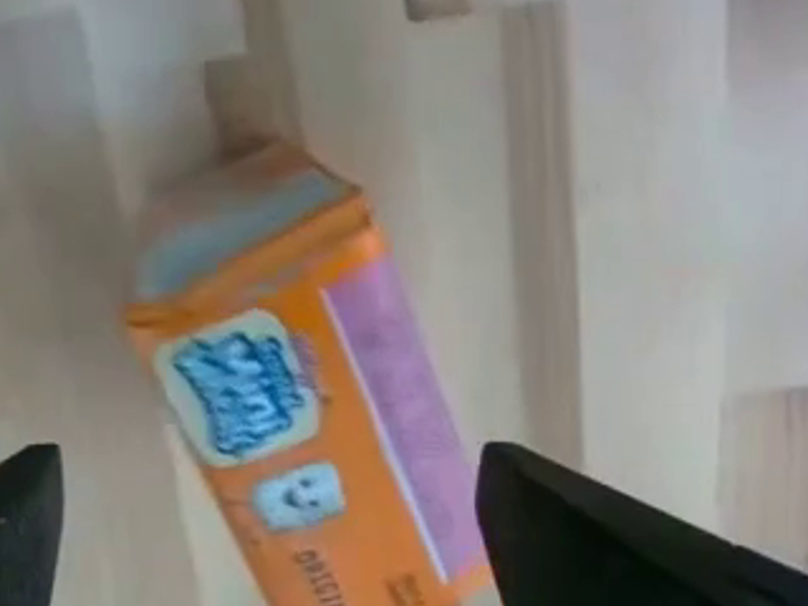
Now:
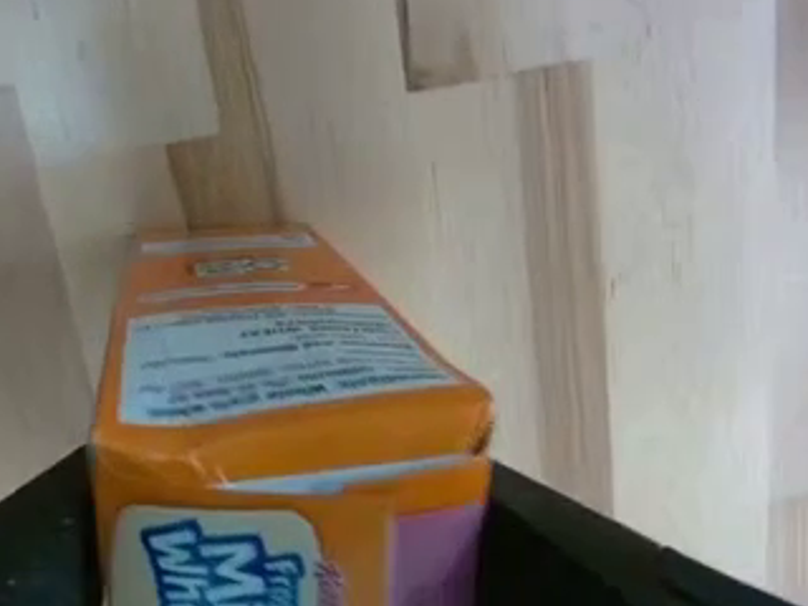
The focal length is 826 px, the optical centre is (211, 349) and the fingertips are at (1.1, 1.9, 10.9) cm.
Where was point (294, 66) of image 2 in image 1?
out of view
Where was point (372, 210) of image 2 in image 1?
[379, 123]
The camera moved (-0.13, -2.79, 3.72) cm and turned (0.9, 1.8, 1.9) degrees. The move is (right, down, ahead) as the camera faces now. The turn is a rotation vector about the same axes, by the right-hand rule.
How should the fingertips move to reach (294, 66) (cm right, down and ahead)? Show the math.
Same point in image 1: out of view, so can't triangulate
Estimated depth ≈ 18.7 cm
Right of the camera = (x − centre x) × depth / focal length = (294 − 211) × 18.7 / 826 = 1.9 cm
Down from the camera = (y − centre y) × depth / focal length = (66 − 349) × 18.7 / 826 = -6.4 cm
From the fingertips = (right, down, depth) − fingertips = (1.9, -6.4, 18.7) − (1.1, 1.9, 10.9) = (0.8, -8.3, 7.8) cm
Would closing now pinch that exact spot? no
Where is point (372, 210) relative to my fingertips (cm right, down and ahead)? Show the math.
Same point in image 1: (379, 123)
Lens distortion: small
Corrected for the turn = (379, 123) rotated by (-0.9, -1.8, -1.9) degrees = (344, 133)
Parallax in y = 133 − 210 = -77 px
Pixels from centre = 133 − 349 = -216 px
Depth = (focal length × move down − pixels from centre × move ahead) / parallax = (826 × (-2.79) − (-216) × 3.72) / (-77) = (-2304.54 − (-803.52)) / (-77) = -1501.02 / (-77) = 19.5 cm
Right of the camera = (x − centre x) × depth / focal length = (372 − 211) × 19.5 / 826 = 3.8 cm
Down from the camera = (y − centre y) × depth / focal length = (210 − 349) × 19.5 / 826 = -3.3 cm
From the fingertips = (right, down, depth) − fingertips = (3.8, -3.3, 19.5) − (1.1, 1.9, 10.9) = (2.7, -5.2, 8.6) cm
Would closing now pinch that exact spot? no
